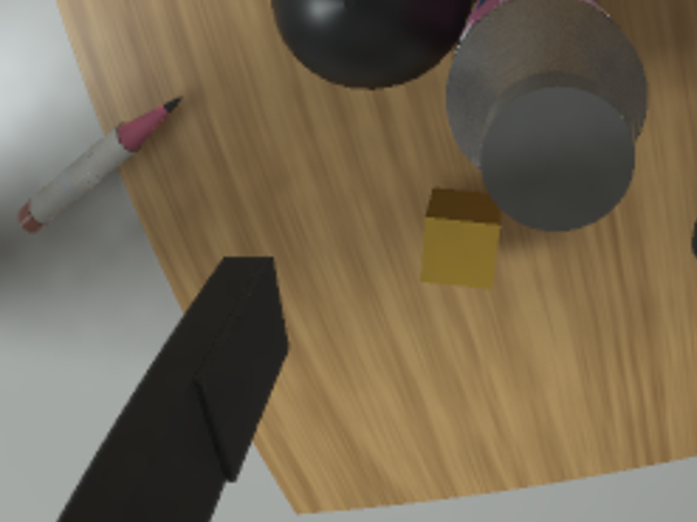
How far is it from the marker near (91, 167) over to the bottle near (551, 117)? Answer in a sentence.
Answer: The direct distance between the marker near (91, 167) and the bottle near (551, 117) works out to 9.3 inches.
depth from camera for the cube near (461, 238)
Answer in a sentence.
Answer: Along the camera's viewing axis, the cube near (461, 238) is 10.4 inches out.
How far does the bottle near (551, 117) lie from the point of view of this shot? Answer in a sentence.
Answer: The estimated depth of the bottle near (551, 117) from the camera is 4.9 inches.
